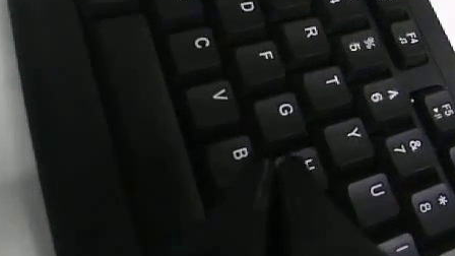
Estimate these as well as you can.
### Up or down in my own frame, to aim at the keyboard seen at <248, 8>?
up

